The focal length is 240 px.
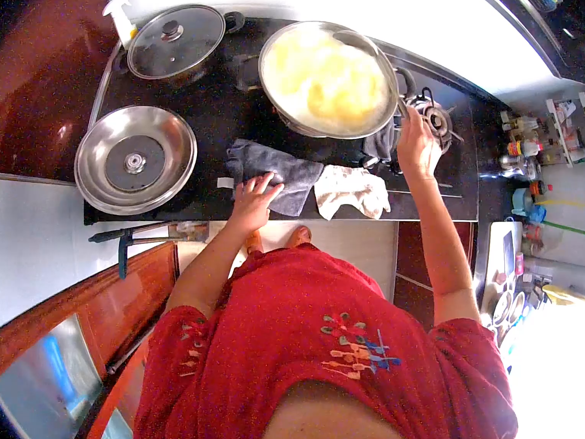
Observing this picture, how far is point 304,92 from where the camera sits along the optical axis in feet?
1.436

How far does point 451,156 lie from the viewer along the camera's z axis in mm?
716

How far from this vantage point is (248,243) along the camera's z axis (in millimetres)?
1310

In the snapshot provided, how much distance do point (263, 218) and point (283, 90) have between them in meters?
0.271

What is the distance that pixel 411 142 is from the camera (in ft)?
1.145

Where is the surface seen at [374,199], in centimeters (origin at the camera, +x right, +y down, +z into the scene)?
(21.9, -5.4, 60.5)

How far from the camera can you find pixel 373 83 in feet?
1.498

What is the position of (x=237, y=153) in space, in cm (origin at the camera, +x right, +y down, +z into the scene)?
(-13.2, -15.7, 53.9)

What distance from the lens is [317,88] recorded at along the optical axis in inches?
17.38

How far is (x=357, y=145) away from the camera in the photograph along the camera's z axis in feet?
1.971

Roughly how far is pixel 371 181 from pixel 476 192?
516 millimetres

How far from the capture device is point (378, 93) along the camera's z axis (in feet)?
1.506

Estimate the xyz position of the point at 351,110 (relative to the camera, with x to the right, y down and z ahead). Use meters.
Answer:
(0.120, -0.231, 0.449)

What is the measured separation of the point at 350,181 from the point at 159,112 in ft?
1.780

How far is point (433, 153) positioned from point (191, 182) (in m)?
0.523

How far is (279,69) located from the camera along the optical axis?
0.429 m
